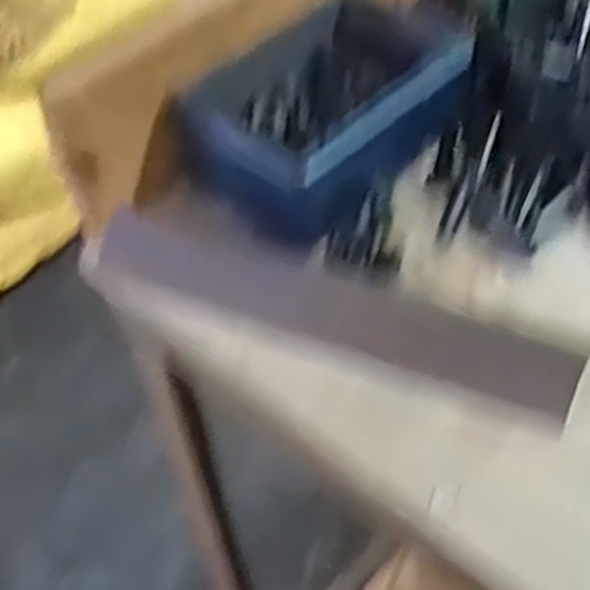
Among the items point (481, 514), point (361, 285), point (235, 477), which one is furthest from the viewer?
point (235, 477)

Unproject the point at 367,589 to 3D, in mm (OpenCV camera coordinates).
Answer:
(88, 357, 1151)

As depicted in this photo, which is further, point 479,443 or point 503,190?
point 503,190

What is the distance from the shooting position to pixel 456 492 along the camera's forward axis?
1.288ft

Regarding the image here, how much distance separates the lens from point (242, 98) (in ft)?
1.657

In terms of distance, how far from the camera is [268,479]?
3.835 feet

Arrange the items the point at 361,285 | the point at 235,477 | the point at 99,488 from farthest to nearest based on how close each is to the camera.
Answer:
the point at 99,488 > the point at 235,477 > the point at 361,285

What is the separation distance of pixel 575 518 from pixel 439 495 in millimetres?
54

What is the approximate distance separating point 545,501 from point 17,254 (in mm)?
1334

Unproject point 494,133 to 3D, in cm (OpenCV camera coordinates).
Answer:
(11.0, -8.9, 50.9)

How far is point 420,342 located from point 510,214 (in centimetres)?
9.0

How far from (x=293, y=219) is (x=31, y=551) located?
965 millimetres

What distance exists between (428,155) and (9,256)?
3.927 feet

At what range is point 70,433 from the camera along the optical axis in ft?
4.495

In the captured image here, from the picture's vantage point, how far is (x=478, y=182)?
49.6 centimetres

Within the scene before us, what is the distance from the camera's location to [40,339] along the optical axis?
149.9 centimetres

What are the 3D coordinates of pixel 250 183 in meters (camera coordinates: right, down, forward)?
(-0.024, -0.059, 0.486)

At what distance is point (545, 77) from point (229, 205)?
19.2 cm

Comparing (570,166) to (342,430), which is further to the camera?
(570,166)

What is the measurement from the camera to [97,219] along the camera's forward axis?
0.483m

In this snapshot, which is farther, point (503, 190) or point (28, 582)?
point (28, 582)

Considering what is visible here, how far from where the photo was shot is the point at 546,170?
0.490 m

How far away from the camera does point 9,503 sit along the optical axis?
1.342m
